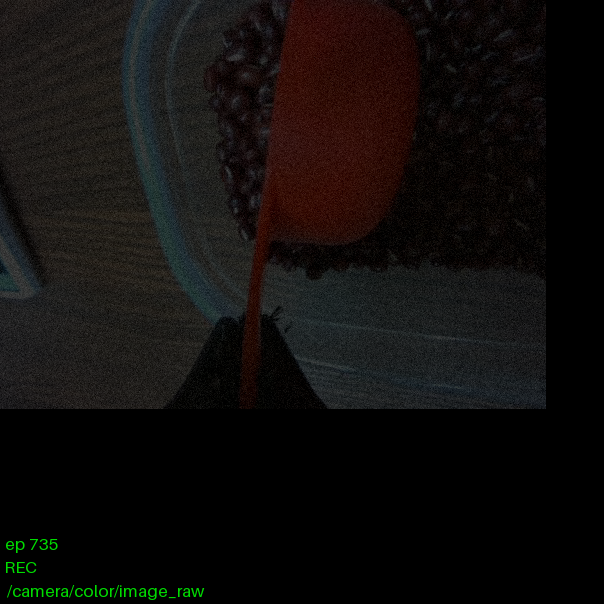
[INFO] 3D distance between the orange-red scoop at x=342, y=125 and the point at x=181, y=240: 6 centimeters
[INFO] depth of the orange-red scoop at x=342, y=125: 9 centimeters
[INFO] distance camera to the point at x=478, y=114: 11 centimeters
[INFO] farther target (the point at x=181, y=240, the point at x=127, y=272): the point at x=127, y=272
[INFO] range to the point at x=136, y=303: 24 centimeters
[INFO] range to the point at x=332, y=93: 9 centimeters
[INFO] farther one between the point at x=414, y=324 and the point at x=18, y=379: the point at x=18, y=379
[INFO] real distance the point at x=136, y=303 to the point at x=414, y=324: 17 centimeters
